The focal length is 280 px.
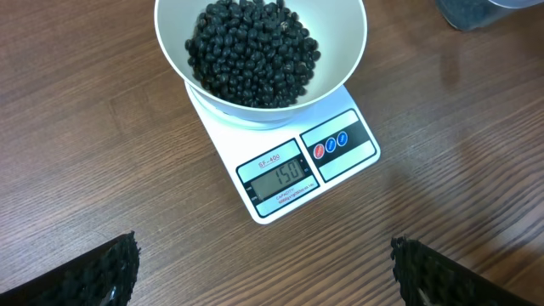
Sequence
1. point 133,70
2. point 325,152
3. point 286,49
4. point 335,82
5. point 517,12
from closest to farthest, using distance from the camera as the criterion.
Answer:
1. point 335,82
2. point 286,49
3. point 325,152
4. point 133,70
5. point 517,12

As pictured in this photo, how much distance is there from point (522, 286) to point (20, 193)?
517 mm

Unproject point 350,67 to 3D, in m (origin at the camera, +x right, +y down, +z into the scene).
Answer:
(0.060, -0.066, 0.212)

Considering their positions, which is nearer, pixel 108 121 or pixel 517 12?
pixel 108 121

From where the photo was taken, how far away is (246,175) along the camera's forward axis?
267mm

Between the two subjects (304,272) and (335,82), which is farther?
(304,272)

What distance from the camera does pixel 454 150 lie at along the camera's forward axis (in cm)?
31.9

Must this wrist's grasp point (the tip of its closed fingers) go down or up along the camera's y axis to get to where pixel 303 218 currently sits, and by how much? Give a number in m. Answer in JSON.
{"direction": "down", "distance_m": 0.032}

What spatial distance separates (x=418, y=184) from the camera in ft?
0.998

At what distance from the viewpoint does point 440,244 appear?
0.291 metres

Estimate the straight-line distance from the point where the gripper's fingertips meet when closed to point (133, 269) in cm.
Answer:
4.7

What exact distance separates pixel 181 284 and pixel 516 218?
36.6 cm

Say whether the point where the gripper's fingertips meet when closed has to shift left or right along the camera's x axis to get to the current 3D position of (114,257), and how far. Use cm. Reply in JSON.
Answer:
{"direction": "left", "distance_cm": 4.6}

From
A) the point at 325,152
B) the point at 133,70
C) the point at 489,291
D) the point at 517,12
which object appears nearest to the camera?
the point at 489,291

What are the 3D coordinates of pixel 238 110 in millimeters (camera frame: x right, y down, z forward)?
(-25, -32, 200)

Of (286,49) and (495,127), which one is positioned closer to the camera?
(286,49)

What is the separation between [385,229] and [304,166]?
11.0 centimetres

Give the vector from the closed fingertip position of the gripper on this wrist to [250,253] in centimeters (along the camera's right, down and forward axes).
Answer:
(-2.1, 6.4, 17.5)

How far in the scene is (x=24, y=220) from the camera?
0.257 m

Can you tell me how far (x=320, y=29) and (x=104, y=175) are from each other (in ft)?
0.865

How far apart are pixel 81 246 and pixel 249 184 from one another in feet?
0.552

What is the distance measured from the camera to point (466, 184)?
310 mm

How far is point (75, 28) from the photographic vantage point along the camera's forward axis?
31.0cm

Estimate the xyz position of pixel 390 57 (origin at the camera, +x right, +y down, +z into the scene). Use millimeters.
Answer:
(146, -120, 341)

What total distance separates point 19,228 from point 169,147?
0.153m

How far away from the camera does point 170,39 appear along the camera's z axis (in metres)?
0.226

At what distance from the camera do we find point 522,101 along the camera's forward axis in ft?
1.129
